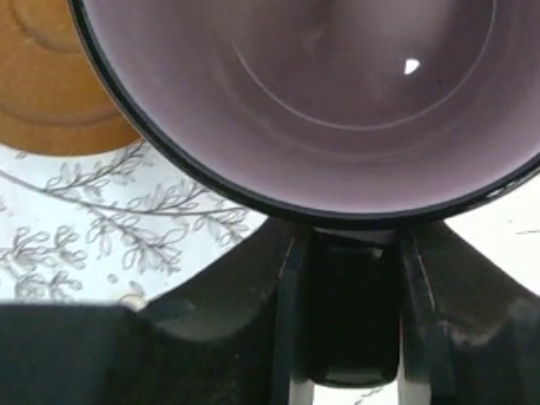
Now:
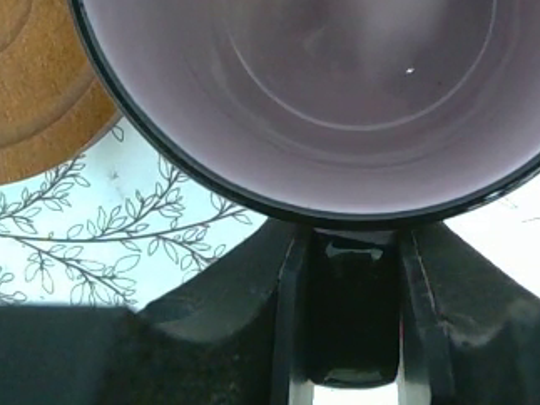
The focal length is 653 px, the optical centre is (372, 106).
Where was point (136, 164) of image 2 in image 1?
hidden
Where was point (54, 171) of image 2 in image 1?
[125, 150]
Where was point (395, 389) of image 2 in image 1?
on the gripper
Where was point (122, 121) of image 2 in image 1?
hidden
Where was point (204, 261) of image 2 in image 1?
[241, 241]
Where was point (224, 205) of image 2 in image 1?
hidden
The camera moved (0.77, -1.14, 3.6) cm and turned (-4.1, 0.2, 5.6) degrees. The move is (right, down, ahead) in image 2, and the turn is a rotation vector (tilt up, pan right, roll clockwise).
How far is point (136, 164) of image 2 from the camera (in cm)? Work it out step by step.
In image 1: hidden, so can't triangulate
Depth ≈ 19.0 cm
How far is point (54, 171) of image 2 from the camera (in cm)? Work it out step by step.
In image 1: (125, 150)
Lens distortion: small
Corrected for the turn = (125, 150) rotated by (4.1, -0.2, -5.6) degrees = (126, 127)
Parallax in x = 126 - 54 = 72 px
Pixels from centre = 126 - 372 = -246 px
Depth = (focal length * move right - pixels from centre * move ahead) / parallax = (653 * 0.77 - (-246) * 3.6) / 72 = (502.81 - (-885.6)) / 72 = 1388.41 / 72 = 19.3 cm
